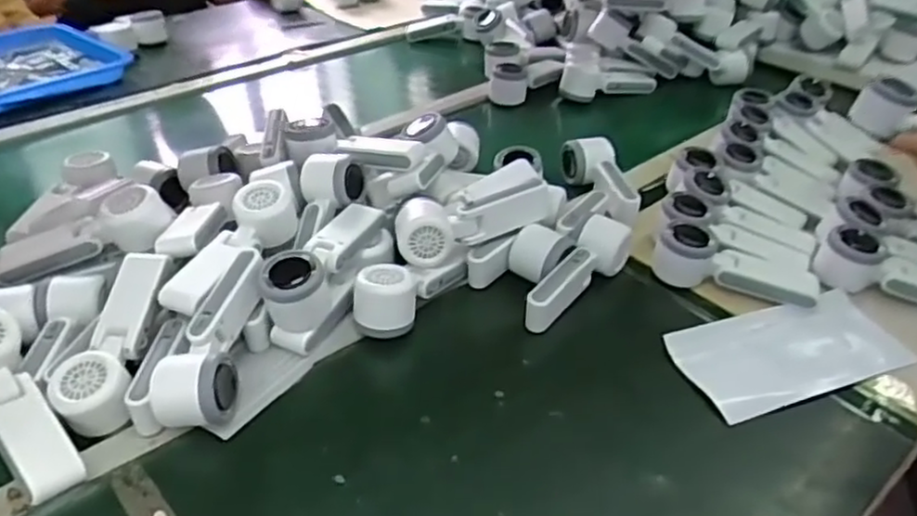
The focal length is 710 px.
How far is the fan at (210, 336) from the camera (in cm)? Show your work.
Edges: (243, 250), (200, 426)
Real size ≈ 15.6 cm
Apparent size = √((243 − 200)² + (426 − 250)²) = 181 px
Depth = focal length × real size / apparent size = 710 × 15.6 / 181 = 61.2 cm
